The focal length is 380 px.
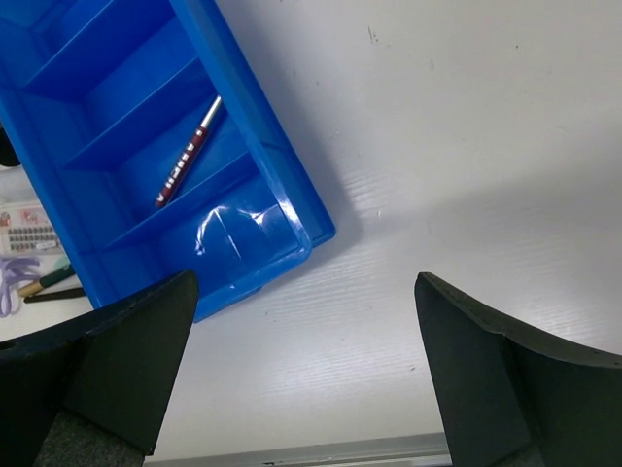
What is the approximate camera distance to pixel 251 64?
1.108ft

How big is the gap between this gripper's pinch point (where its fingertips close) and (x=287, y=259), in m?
0.111

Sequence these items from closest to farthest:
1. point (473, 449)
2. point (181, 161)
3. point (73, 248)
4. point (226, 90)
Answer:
1. point (473, 449)
2. point (226, 90)
3. point (73, 248)
4. point (181, 161)

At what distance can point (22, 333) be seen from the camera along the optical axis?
1.521 ft

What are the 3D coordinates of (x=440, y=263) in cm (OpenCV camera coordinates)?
(9.8, 2.6, 30.9)

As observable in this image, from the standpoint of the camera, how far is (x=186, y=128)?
1.175 ft

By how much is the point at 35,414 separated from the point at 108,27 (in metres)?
0.352

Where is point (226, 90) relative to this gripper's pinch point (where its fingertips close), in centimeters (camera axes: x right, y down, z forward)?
(-5.7, -11.4, 10.8)

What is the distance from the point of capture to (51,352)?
0.074m

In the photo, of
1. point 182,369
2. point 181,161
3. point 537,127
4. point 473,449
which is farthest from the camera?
point 182,369

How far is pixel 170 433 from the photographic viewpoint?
413mm

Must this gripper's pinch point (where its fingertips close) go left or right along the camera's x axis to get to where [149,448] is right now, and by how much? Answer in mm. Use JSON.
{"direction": "left", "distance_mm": 45}

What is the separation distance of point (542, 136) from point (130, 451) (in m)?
0.306

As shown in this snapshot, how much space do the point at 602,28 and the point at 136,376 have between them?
342 mm

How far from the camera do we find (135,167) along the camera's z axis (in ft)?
1.246

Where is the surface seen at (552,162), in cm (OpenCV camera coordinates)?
(17.1, -5.0, 27.8)

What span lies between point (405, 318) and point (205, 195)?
202 mm

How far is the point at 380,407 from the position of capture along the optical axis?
1.110 ft

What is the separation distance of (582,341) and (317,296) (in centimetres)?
21.1

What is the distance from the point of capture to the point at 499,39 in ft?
0.916

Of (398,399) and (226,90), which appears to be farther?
(398,399)

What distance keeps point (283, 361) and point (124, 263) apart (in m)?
0.173

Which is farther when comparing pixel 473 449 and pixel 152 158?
pixel 152 158

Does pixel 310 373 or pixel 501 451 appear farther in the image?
pixel 310 373

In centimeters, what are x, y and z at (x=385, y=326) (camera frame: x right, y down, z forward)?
(5.7, 8.2, 32.9)

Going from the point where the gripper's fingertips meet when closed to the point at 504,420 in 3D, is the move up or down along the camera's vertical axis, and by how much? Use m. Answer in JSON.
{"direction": "down", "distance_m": 0.018}

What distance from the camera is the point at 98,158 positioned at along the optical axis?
34.9cm
